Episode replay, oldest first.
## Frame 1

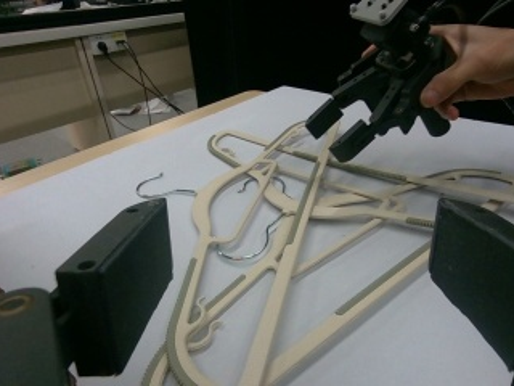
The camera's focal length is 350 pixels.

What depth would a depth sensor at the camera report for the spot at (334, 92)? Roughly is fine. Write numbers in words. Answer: thirty-six centimetres
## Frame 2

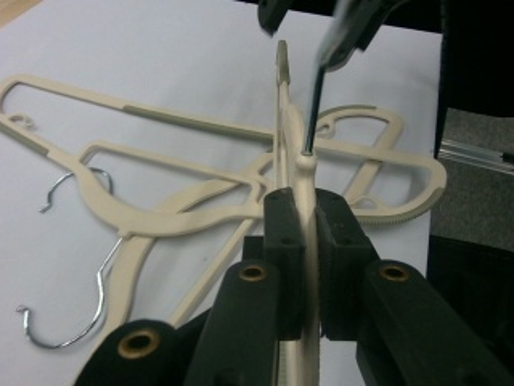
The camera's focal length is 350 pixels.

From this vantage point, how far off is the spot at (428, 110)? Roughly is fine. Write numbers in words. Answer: thirty-four centimetres
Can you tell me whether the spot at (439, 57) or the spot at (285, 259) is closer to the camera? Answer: the spot at (285, 259)
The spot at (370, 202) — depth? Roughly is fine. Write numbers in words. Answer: twenty-seven centimetres
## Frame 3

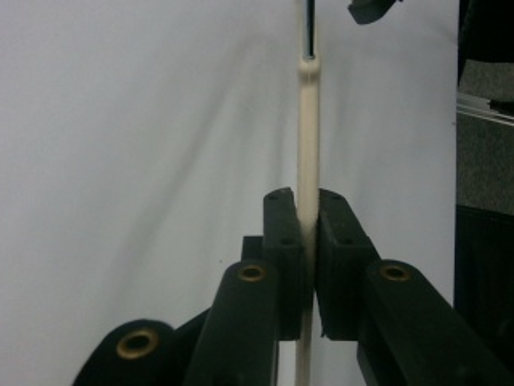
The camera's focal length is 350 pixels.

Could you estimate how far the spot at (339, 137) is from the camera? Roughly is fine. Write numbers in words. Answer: twenty-seven centimetres
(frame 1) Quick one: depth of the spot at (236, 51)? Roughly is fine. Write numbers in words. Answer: one hundred thirty-three centimetres
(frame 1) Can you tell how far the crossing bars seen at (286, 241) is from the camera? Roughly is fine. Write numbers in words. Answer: thirty-two centimetres
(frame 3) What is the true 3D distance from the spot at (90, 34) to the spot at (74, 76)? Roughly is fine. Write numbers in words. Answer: five centimetres
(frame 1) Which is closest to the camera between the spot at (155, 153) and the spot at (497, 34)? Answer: the spot at (497, 34)
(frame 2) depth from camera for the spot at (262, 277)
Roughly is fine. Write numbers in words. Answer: seven centimetres
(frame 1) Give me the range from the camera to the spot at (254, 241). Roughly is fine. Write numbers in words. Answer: thirty-two centimetres
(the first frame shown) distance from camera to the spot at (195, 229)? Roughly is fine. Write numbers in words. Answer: thirty-four centimetres
